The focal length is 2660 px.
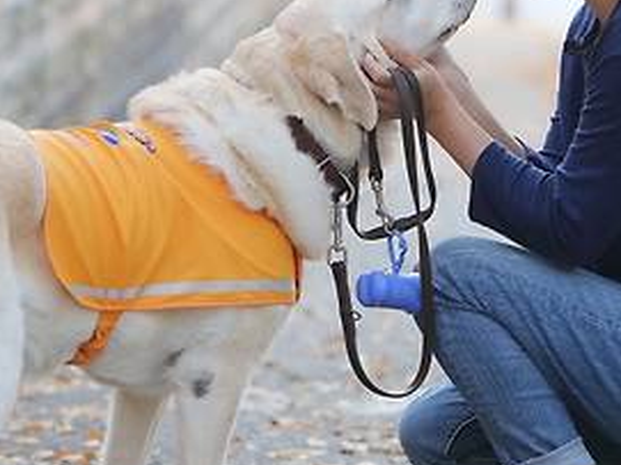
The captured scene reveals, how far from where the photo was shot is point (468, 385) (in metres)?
5.38

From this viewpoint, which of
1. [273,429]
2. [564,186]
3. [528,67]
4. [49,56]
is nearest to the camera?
[564,186]

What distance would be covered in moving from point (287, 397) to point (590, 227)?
3.17 metres

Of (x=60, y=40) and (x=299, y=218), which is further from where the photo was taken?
(x=60, y=40)

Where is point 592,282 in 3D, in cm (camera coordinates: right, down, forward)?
(57, 10, 534)

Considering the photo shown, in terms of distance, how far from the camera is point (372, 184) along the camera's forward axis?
5.44 meters

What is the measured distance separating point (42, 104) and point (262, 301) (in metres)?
9.49

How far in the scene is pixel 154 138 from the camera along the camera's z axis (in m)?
5.32

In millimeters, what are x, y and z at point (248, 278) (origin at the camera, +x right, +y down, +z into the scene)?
(-122, 90, 5260)

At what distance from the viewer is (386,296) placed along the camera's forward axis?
211 inches

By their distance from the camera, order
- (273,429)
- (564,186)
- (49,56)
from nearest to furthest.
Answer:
1. (564,186)
2. (273,429)
3. (49,56)

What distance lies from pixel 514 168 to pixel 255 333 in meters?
0.61

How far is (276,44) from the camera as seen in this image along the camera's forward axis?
5384mm

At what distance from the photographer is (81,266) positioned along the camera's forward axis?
16.6ft

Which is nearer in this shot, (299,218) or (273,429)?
(299,218)

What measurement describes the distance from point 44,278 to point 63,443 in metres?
2.42

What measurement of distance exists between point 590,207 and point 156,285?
0.86 meters

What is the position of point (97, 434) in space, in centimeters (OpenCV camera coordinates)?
(-60, 57, 758)

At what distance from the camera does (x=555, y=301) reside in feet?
17.4

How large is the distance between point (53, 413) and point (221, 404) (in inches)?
107

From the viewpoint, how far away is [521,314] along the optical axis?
5324 mm

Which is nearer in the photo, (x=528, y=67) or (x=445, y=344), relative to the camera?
(x=445, y=344)

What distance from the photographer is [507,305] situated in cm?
534
